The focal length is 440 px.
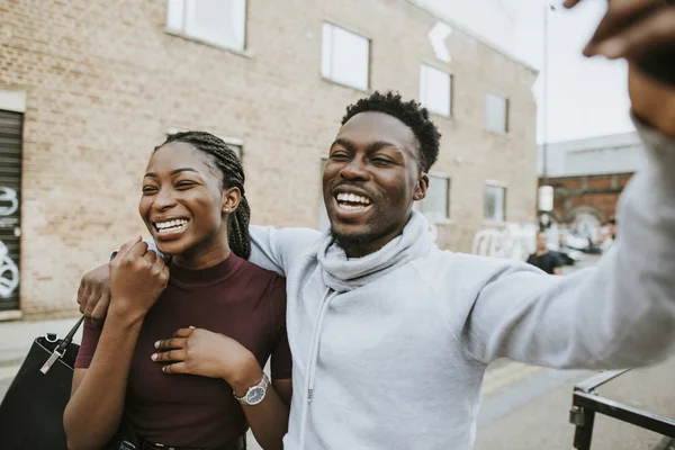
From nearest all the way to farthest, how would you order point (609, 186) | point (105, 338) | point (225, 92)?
1. point (105, 338)
2. point (225, 92)
3. point (609, 186)

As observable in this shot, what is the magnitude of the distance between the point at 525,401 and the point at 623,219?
14.3 ft

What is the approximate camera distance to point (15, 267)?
6395mm

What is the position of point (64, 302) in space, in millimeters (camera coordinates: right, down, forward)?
(-4170, 1178, 6738)

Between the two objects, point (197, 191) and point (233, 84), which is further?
point (233, 84)

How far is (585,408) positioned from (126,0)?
26.9 ft

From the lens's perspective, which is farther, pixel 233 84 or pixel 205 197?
pixel 233 84

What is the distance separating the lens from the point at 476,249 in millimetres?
13805

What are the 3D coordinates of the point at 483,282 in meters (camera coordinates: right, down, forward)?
(0.38, 0.15, 1.14)

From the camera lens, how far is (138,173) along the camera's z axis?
24.0 feet

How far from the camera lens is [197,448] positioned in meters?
1.49

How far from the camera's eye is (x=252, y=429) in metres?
1.49

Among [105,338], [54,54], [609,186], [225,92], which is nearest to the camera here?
[105,338]

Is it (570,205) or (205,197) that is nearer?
(205,197)

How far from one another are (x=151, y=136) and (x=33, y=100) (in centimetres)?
168

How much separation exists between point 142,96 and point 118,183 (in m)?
1.54

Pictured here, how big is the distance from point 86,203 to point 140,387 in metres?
6.36

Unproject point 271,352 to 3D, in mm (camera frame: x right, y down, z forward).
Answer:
(-251, 487, 1682)

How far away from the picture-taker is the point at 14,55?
628 centimetres

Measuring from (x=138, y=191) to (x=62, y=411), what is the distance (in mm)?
6336

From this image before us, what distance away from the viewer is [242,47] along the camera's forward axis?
8641 mm

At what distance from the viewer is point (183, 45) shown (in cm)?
780

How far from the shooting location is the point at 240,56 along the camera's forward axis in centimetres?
849
